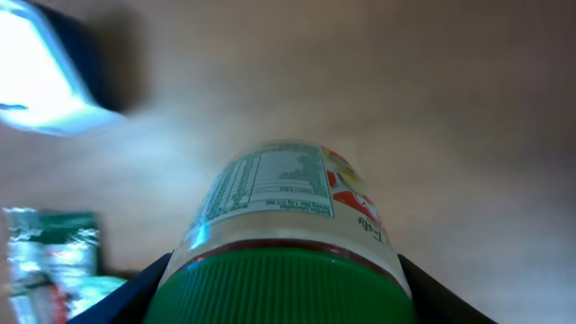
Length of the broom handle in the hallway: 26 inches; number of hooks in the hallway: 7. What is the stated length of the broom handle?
The stated length of the broom handle is 26 inches.

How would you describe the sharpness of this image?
The image is rather soft overall, and the background is noticeably blurred.

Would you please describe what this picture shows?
The picture shows a labelled container with a green lid between dark gripper fingers, with a shiny green packet and a dark-edged object with a bright face on the left.

Let me know the depth of the point near column 40, row 81. (in millimetres)
267 mm

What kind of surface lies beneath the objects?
The objects are above a plain, brownish surface.

